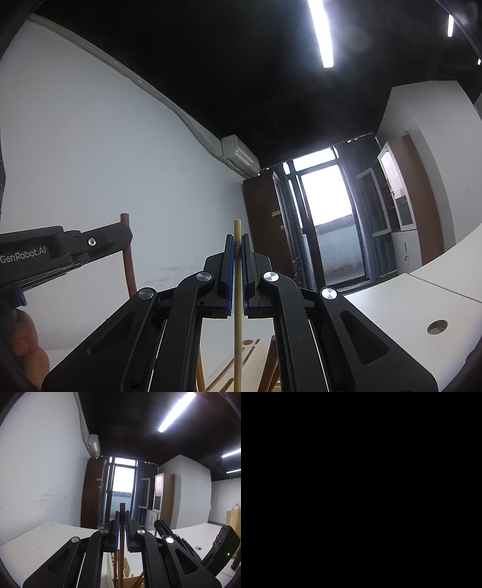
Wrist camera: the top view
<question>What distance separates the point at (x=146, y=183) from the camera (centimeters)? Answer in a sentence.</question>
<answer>I'd estimate 96 centimeters.</answer>
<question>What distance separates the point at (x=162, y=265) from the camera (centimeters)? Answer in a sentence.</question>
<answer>I'd estimate 88 centimeters.</answer>
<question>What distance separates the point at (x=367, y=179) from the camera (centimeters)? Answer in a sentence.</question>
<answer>I'd estimate 231 centimeters.</answer>
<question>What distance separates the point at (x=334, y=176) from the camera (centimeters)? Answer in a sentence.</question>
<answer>I'd estimate 278 centimeters.</answer>
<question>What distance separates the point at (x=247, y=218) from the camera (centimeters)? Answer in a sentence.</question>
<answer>I'd estimate 219 centimeters.</answer>
